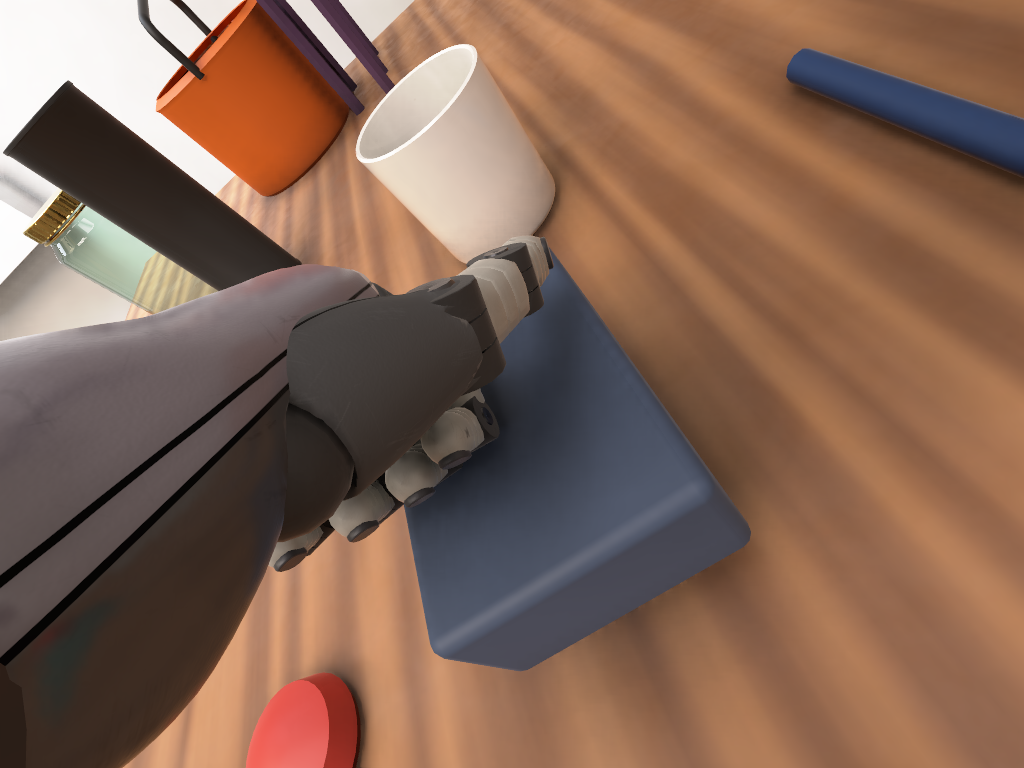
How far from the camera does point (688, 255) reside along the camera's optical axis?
0.842 feet

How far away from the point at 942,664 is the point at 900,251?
0.474 ft

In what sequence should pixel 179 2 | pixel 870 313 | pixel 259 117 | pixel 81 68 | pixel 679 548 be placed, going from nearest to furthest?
pixel 679 548
pixel 870 313
pixel 259 117
pixel 179 2
pixel 81 68

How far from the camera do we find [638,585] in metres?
0.15

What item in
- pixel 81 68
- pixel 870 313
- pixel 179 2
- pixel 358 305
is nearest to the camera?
pixel 358 305

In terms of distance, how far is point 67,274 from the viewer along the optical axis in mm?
1277

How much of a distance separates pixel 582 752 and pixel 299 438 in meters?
0.17

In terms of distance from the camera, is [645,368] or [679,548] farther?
[645,368]

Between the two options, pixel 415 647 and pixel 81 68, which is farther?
pixel 81 68

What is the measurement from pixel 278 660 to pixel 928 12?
1.507 ft

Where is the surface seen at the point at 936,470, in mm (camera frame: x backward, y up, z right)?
(-161, -27, 132)

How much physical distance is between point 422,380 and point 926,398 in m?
0.17

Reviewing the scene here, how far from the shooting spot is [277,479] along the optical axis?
0.212 feet

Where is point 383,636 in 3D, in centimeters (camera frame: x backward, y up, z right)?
(-24.6, -12.0, -6.1)

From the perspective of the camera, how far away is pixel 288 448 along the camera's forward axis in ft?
0.23

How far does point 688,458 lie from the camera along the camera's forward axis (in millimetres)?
129

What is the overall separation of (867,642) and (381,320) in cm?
16.4

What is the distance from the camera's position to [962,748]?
0.13 m

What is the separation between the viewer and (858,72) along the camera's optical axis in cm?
23.4

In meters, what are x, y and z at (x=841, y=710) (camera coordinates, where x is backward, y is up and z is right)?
(-0.147, -0.092, 0.093)

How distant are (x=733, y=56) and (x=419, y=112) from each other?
19.7 cm

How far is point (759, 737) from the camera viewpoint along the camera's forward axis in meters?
0.15

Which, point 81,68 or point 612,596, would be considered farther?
point 81,68
